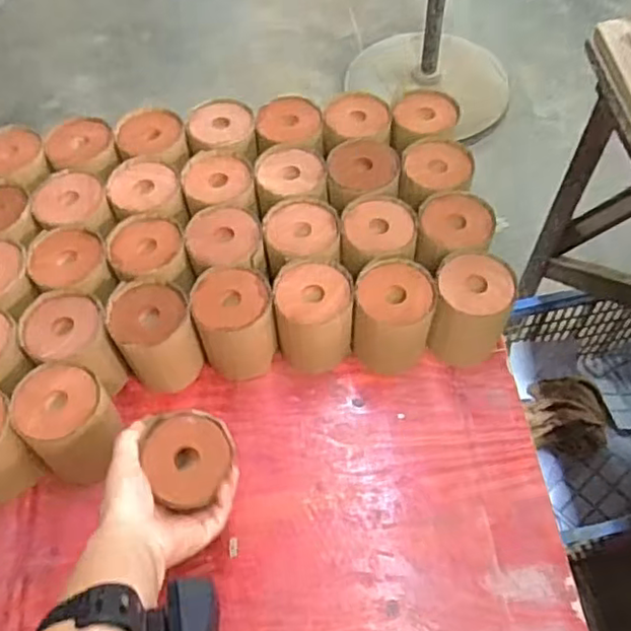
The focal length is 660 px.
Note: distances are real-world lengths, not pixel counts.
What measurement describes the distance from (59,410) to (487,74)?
4.009 ft

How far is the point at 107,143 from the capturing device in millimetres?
801

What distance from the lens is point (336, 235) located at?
0.72 metres

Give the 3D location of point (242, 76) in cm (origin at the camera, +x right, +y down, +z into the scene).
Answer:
(-17.8, -58.6, 160.9)

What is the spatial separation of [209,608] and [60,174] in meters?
0.55

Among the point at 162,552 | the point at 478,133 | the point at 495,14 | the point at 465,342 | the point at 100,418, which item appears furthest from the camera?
the point at 495,14

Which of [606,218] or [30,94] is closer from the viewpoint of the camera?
[606,218]

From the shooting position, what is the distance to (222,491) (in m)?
0.59

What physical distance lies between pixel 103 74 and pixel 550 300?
1.27 meters

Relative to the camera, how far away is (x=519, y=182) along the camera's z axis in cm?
154.6

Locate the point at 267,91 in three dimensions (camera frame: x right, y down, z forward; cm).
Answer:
(-11.5, -53.4, 156.6)

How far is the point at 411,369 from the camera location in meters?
0.74

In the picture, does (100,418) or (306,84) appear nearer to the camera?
(100,418)

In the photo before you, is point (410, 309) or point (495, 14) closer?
point (410, 309)

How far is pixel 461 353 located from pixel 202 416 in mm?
297

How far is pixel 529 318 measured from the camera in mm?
1033

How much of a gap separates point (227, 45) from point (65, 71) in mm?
441

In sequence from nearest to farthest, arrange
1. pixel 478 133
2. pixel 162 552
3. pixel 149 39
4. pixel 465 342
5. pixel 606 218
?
1. pixel 162 552
2. pixel 465 342
3. pixel 606 218
4. pixel 478 133
5. pixel 149 39

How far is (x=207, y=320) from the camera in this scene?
2.205 ft

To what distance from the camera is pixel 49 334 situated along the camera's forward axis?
0.67 metres

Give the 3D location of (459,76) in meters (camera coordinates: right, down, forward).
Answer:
(0.323, -0.538, 1.476)

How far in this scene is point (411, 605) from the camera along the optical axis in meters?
0.63

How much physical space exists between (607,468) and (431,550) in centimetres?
53.6
